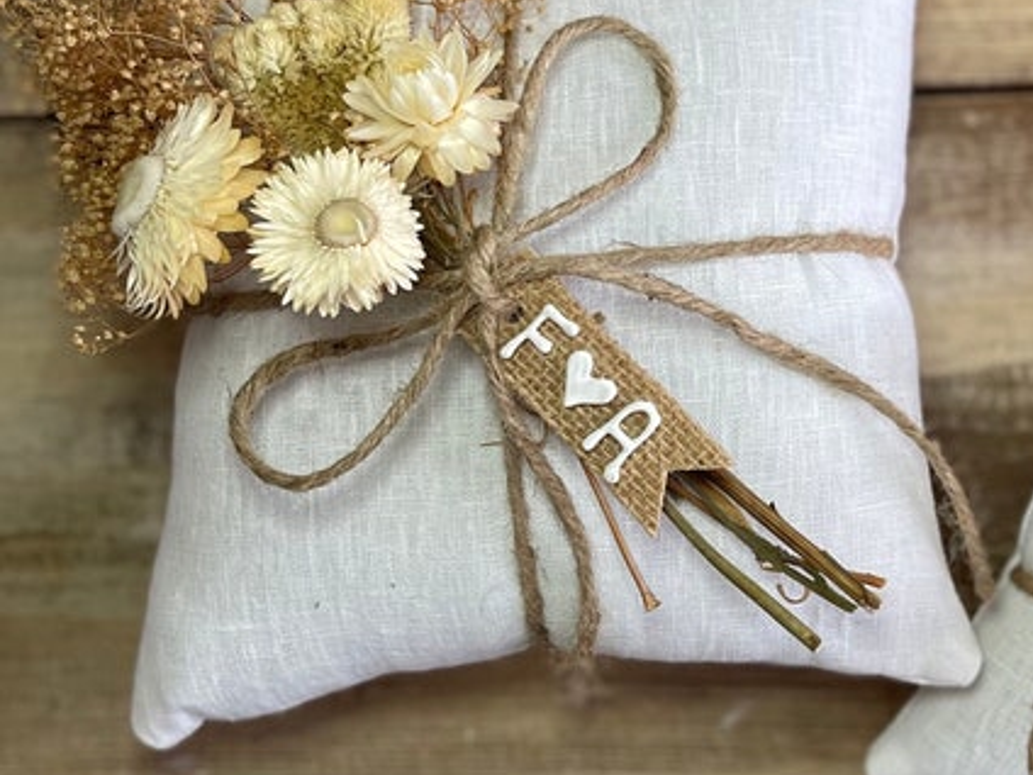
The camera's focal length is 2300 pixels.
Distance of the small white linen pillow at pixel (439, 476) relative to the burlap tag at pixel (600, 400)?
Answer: 3.8 centimeters.
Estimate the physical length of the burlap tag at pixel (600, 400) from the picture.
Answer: 4.4 centimeters.
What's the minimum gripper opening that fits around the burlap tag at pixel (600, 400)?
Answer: 1.9 centimeters.
